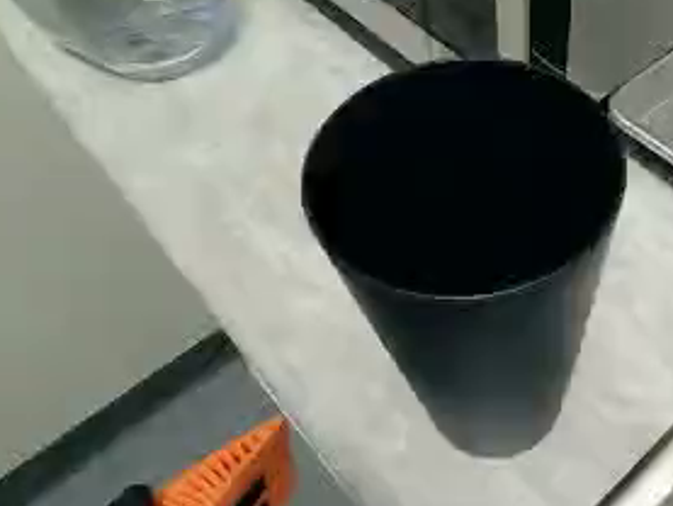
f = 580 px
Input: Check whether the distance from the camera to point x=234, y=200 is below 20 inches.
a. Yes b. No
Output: a.
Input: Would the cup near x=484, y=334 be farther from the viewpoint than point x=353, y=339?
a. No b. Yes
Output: a.
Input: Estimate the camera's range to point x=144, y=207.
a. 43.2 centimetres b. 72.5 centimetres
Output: a.
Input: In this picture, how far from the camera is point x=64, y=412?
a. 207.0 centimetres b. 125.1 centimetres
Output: b.
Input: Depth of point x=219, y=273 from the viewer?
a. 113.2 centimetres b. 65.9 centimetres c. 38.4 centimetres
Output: c.
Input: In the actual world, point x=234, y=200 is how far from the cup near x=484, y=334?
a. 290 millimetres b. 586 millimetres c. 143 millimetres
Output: a.
